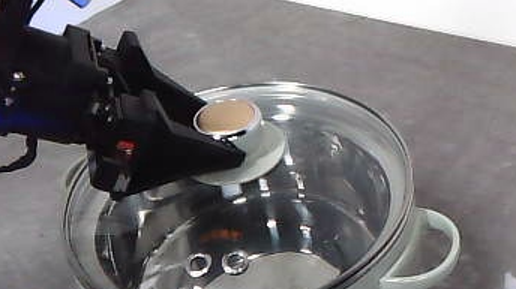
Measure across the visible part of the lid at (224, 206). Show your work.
Real size ≈ 23.2 cm
Endpoints: (65, 233), (410, 175)
Size in the image = √((410 − 65)² + (233 − 175)²) = 350 px
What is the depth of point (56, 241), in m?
0.64
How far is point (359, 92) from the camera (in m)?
0.81
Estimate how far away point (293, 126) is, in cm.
53.1
